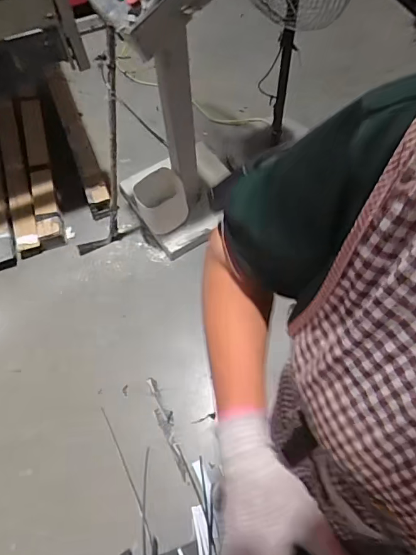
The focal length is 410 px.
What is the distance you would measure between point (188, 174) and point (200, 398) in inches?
34.83

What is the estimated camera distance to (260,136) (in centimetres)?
189.5

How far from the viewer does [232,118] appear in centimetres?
202.1

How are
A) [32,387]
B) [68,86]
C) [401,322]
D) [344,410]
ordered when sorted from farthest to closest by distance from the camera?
[68,86], [32,387], [344,410], [401,322]

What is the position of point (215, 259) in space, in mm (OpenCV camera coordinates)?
(7, -18, 417)

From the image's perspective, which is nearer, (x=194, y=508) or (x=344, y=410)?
(x=344, y=410)

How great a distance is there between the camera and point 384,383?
0.26 meters

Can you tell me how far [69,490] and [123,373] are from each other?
0.39m

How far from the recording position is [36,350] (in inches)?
59.93

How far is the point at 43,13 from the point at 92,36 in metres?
1.29

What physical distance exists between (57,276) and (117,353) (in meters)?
0.38

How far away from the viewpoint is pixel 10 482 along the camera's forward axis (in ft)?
4.13

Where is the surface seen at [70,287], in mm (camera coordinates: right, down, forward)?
(-513, 39, 1536)

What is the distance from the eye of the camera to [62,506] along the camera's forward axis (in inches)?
50.82

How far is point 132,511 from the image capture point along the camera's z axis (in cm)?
133.6

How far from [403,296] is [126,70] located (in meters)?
2.18

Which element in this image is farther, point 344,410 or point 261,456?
point 261,456

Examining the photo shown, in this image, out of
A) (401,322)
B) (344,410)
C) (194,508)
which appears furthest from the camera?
(194,508)

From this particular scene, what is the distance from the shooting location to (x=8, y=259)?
1.57 m

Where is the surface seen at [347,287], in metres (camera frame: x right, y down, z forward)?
(0.093, 0.007, 0.275)

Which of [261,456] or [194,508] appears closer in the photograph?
[261,456]

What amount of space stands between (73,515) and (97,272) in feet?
2.67

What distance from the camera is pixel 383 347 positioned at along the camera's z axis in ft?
0.84
